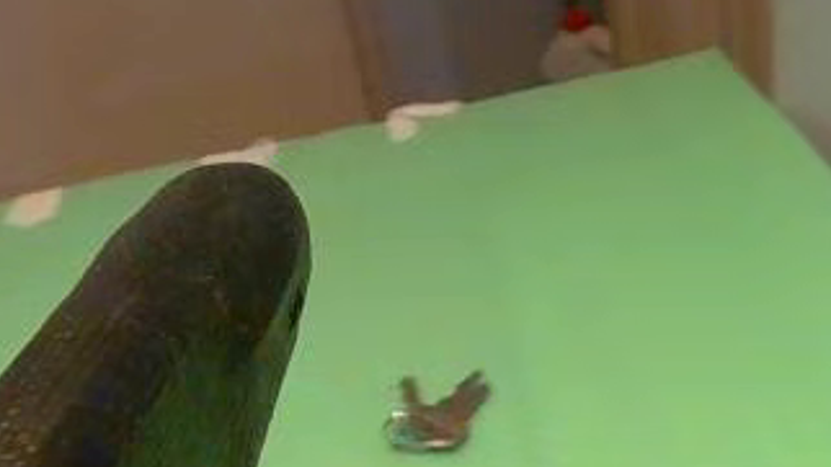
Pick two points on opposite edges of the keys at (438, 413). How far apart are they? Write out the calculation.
Physical size ≈ 4.0 cm
Edge pixels: (384, 418), (479, 410)
Apparent size = √((479 - 384)² + (418 - 410)²) = 95 px
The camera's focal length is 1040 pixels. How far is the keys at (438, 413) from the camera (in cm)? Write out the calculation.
Distance from the camera = focal length × physical size / apparent size = 1040 × 4.0 / 95 = 43.8 cm
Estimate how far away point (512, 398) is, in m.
0.430
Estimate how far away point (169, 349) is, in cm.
7.0
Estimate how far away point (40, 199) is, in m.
0.664
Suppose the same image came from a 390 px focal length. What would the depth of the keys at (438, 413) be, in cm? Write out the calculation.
Distance from the camera = focal length × physical size / apparent size = 390 × 4.0 / 95 = 16.4 cm
